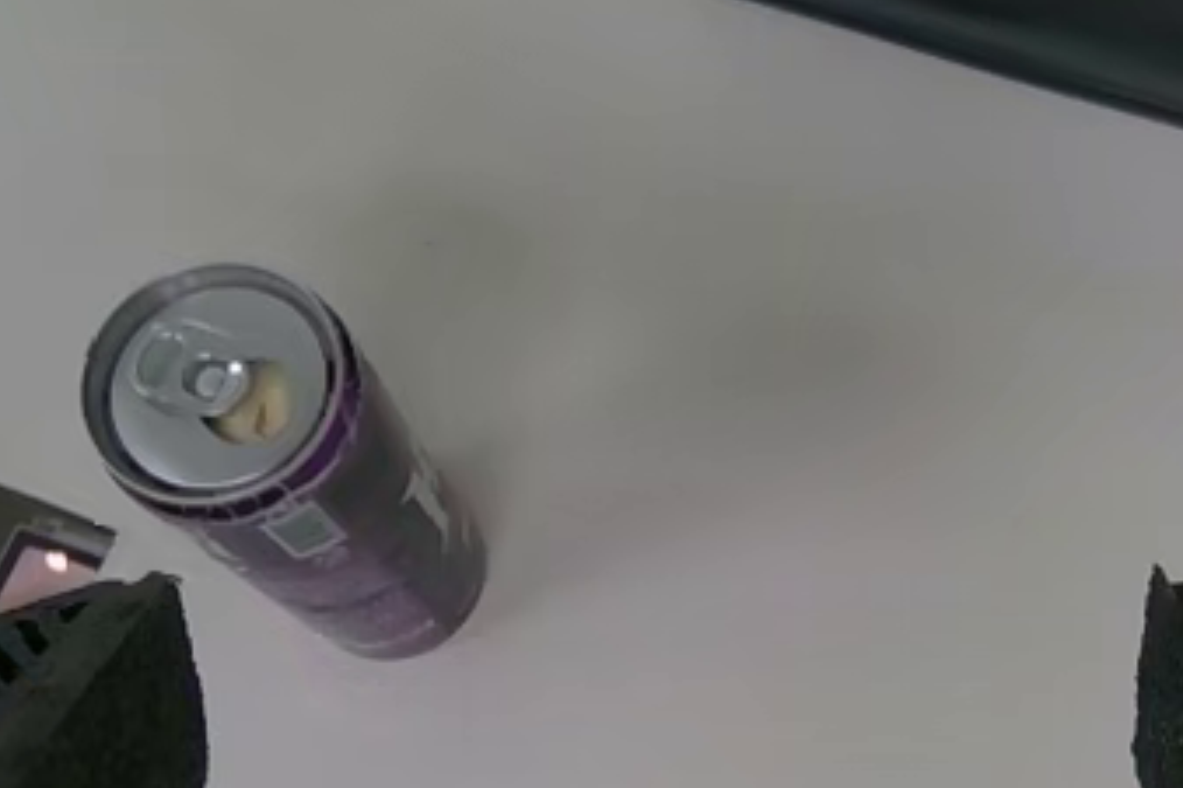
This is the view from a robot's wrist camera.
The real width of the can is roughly 5.3 centimetres.
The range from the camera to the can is 28.2 centimetres.
